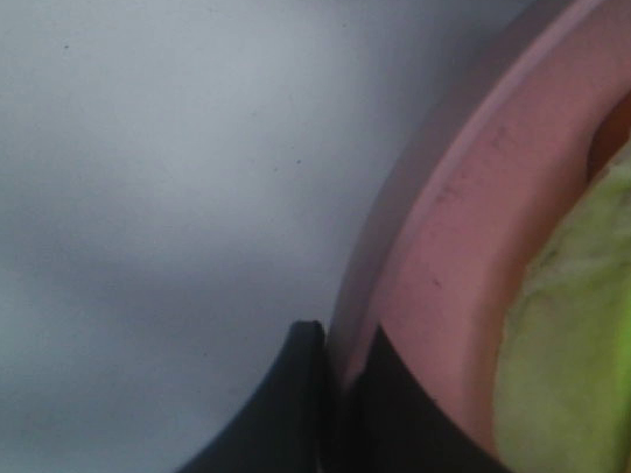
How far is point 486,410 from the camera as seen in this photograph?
13.2cm

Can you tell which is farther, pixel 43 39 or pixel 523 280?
pixel 43 39

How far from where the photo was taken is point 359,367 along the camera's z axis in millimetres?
96

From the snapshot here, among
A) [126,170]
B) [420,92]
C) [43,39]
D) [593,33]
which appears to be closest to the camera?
[593,33]

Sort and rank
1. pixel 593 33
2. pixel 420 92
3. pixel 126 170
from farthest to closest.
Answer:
pixel 420 92, pixel 126 170, pixel 593 33

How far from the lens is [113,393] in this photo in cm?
22.3

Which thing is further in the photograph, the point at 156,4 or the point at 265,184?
the point at 265,184

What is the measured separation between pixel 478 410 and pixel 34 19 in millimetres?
162

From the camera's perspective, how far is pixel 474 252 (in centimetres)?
12.0

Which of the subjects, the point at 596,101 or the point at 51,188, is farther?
the point at 51,188

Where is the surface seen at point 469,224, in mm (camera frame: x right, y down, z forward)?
(31, -2, 117)

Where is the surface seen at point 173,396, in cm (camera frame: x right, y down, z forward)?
(-5.5, 6.2, 23.2)

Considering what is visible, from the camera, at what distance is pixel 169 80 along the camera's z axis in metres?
0.190

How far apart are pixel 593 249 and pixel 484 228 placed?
0.022 m

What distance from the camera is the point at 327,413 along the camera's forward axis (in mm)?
101

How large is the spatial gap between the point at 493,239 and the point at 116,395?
162 millimetres

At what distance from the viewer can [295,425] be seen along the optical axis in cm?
8.0

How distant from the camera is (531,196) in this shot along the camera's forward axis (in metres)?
0.120

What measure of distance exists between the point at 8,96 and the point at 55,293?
6.6 centimetres

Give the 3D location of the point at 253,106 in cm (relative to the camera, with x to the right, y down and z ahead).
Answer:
(-2.2, -4.5, 20.2)

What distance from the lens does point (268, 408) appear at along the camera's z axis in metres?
0.084

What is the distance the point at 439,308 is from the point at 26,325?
14.9cm
